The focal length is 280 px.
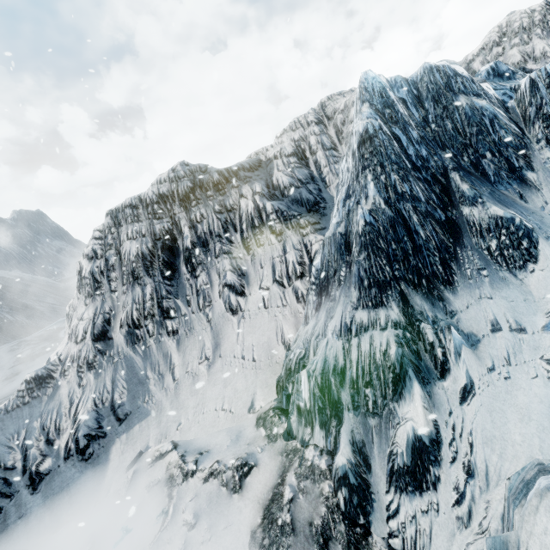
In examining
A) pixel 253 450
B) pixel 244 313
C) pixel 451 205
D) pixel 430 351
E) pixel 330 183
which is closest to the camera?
pixel 430 351

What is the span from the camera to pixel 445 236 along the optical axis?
4.33m

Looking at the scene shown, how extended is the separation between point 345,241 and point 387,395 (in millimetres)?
2725

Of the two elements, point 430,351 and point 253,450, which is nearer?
point 430,351

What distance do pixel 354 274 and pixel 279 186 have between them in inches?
191

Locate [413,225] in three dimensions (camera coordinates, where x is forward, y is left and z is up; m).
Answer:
(4.39, -2.22, 0.79)

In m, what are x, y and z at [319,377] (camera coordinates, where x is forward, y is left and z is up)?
(3.69, -0.59, -1.38)

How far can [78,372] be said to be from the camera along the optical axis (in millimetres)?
6188

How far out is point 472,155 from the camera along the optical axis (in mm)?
5051

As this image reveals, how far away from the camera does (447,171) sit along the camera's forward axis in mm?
4977

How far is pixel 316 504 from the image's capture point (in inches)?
113

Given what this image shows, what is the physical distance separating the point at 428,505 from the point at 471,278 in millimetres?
2779

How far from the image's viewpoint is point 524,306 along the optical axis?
3.28 metres

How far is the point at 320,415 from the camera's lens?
11.2 feet

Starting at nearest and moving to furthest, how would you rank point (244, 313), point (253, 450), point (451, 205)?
point (253, 450) < point (451, 205) < point (244, 313)

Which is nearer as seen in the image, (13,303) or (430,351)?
(430,351)

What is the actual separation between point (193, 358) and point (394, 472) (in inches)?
178

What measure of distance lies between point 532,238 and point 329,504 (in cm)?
413

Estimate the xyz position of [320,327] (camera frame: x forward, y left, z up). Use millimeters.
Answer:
(4680, -782, -899)

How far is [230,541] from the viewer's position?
10.2 ft

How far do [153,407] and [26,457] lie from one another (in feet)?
7.26

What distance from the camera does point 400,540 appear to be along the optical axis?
8.26 ft
